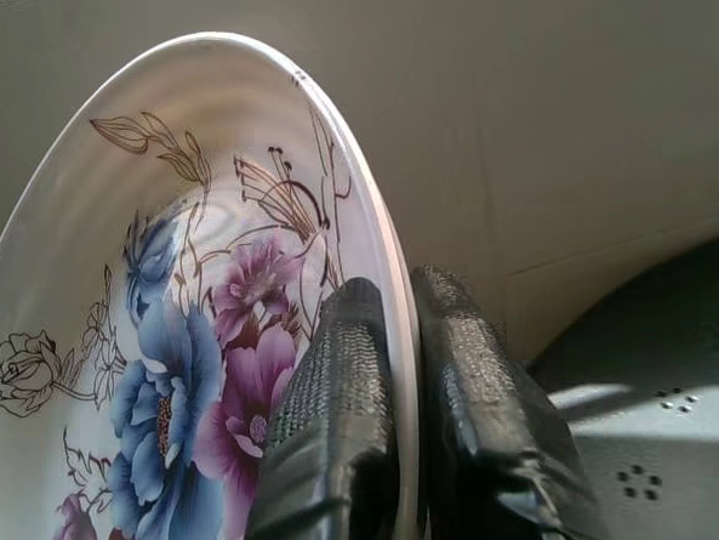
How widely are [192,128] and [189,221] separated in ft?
0.10

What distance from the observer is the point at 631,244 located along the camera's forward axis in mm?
313

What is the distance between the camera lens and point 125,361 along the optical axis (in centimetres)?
17.2

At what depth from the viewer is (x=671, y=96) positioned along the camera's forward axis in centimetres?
26.9

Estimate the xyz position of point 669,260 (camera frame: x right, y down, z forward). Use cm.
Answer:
(19.9, -0.6, 31.8)

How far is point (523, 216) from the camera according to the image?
29.7 cm

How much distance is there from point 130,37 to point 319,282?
0.616ft

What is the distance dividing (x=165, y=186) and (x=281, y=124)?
0.06 metres

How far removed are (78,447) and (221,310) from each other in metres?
0.08

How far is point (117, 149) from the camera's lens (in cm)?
16.8

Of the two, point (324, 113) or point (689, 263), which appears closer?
point (324, 113)

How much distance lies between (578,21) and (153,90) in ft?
0.70

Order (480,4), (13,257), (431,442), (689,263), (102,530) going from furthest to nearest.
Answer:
(689,263) → (480,4) → (13,257) → (102,530) → (431,442)

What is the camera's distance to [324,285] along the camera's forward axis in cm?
11.6

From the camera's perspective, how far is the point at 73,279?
0.19 metres

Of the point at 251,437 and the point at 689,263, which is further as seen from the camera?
the point at 689,263

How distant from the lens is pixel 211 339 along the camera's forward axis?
145 mm

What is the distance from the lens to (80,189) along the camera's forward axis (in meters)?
0.18

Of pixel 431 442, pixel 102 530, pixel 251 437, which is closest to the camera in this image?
pixel 431 442

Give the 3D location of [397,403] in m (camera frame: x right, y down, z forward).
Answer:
(0.005, 0.019, 0.070)

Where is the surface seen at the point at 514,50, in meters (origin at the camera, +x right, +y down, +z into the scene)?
(0.080, -0.113, 0.250)

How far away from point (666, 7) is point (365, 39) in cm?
15.2

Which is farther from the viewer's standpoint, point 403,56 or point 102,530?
point 403,56
